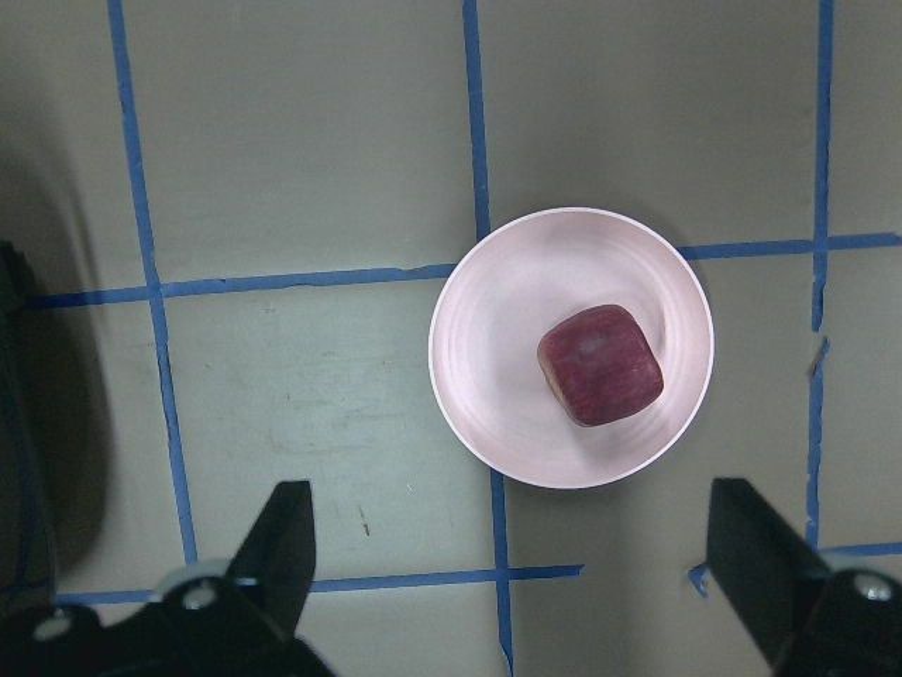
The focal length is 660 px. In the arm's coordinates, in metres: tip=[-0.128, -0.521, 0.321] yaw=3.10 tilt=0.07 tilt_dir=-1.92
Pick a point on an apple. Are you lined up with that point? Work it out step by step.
Apple: at (599, 363)
Spot straight below the gripper: (480, 328)
Offset right in the picture ≈ 0.071 m
Offset up in the picture ≈ -0.013 m
Picture right, in the arm's axes = (cos(yaw), sin(yaw)) = (cos(3.10), sin(3.10)) = (-0.999, 0.042)
Picture up, in the arm's axes = (-sin(yaw), cos(yaw)) = (-0.042, -0.999)
Move = offset right × picture right + offset up × picture up = 0.071 × (-0.999, 0.042) + (-0.013) × (-0.042, -0.999) = (-0.070, 0.016) m
Goal = tip + move = (-0.128, -0.521) + (-0.070, 0.016) = (-0.198, -0.505) m
Distance to move = √((-0.070)² + 0.016²) = 0.072 m
Lined up (within 0.02 m)? 0.072 ≥ 0.02, so no
